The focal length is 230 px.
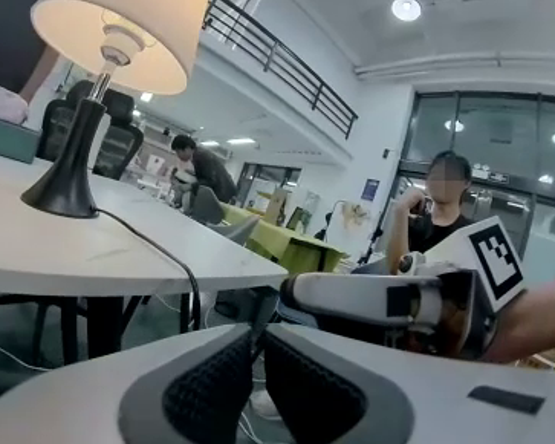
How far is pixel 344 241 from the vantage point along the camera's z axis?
4447 millimetres

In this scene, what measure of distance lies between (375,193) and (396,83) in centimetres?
261.5

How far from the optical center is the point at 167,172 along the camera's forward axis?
10.703 feet

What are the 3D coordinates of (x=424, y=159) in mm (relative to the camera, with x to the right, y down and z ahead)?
(2888, -1186, 4091)

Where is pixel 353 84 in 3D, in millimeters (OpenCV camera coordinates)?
(1846, -3201, 4871)

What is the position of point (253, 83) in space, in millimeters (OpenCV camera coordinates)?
(-350, -2130, 3209)

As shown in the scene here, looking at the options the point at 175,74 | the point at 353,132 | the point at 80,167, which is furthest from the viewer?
the point at 353,132

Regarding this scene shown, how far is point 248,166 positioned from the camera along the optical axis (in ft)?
19.79

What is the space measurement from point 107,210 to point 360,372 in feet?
1.17

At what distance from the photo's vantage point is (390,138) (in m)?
4.39

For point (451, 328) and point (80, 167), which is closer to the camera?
point (451, 328)

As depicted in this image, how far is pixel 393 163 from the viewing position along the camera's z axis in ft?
14.03

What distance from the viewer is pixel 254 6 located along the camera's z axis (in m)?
3.04

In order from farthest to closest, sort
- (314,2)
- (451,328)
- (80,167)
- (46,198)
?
(314,2) → (80,167) → (46,198) → (451,328)

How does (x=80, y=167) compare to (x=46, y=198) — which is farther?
(x=80, y=167)

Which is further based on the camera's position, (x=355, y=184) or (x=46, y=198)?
(x=355, y=184)

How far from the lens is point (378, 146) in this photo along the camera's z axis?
4.56m

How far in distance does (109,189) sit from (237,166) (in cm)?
562.5

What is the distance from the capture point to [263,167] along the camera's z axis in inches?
237.33

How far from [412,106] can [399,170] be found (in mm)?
1466

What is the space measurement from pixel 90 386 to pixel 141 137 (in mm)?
1275

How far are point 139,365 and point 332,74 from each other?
551.0 centimetres

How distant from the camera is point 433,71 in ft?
12.34
